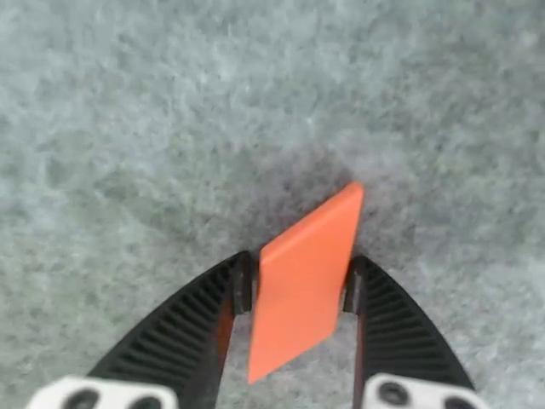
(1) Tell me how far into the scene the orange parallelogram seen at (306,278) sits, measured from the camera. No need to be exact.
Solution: 5 in.
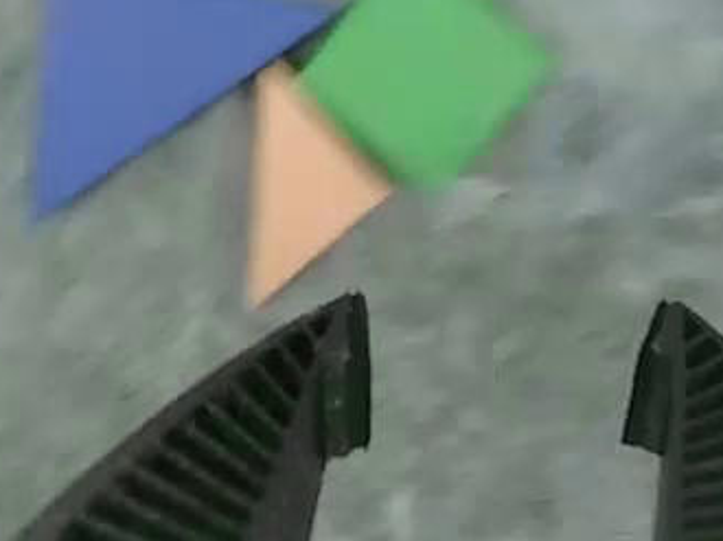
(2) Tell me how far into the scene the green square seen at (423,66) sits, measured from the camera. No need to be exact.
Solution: 7 in.
